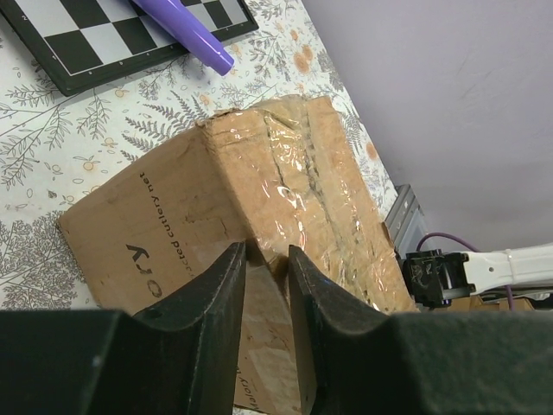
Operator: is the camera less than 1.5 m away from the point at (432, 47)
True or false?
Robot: True.
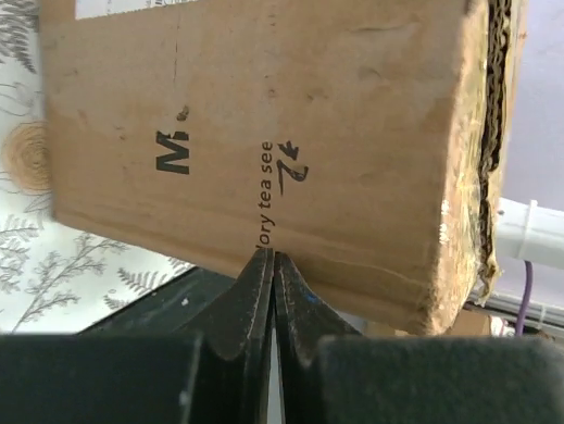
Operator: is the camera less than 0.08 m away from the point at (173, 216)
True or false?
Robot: False.
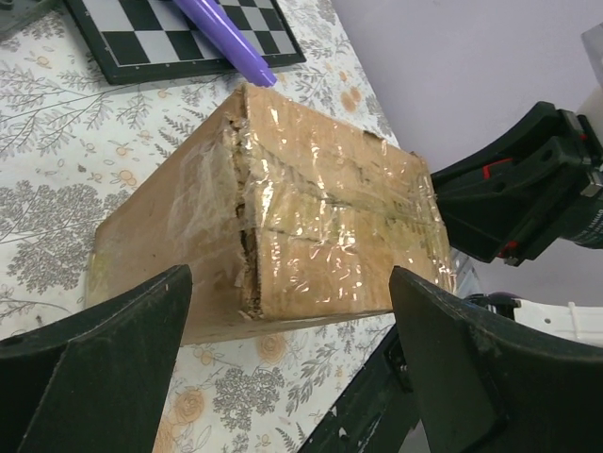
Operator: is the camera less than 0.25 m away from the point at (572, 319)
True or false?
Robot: False.
